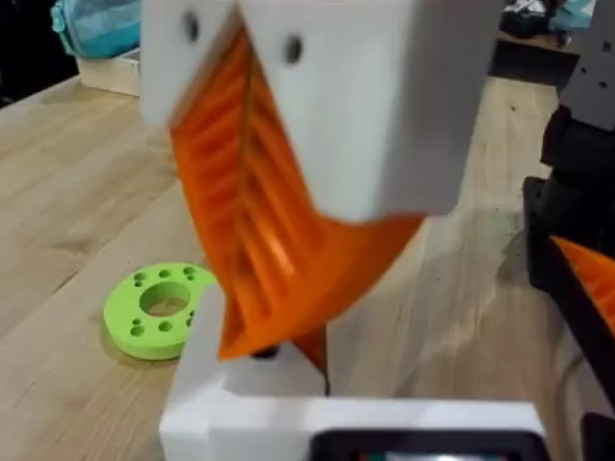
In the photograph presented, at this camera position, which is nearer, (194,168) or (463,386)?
(194,168)

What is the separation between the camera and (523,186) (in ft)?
1.81

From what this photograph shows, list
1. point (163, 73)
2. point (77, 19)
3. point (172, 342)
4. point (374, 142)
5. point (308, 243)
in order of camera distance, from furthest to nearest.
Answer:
point (77, 19) > point (172, 342) > point (163, 73) > point (308, 243) > point (374, 142)

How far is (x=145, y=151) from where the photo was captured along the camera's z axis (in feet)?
1.91

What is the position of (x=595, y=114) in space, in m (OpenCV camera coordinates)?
(0.235, -0.095, 0.376)

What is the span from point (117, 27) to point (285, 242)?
0.72m

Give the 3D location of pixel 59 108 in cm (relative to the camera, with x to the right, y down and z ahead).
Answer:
(-35.0, -17.3, 67.2)

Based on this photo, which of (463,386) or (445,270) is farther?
(445,270)

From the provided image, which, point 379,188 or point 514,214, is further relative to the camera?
point 514,214

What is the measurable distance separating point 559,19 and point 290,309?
6.794 ft

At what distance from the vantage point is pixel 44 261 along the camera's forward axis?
0.42 meters

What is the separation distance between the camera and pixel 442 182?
0.309ft

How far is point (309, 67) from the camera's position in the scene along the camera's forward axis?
8.7 cm

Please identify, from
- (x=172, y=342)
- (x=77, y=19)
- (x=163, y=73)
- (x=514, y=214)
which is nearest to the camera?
(x=163, y=73)

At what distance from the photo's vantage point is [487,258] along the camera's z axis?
450 millimetres

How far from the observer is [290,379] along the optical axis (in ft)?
0.48

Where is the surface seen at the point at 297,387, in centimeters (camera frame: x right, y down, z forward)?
(-0.3, 4.9, 14.4)

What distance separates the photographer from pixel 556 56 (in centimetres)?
169.1

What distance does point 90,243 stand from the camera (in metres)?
0.44

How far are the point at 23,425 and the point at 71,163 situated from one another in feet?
1.12

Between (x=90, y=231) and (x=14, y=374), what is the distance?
16.2cm

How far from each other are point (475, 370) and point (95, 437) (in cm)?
26.3

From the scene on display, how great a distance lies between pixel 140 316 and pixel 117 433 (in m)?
0.08
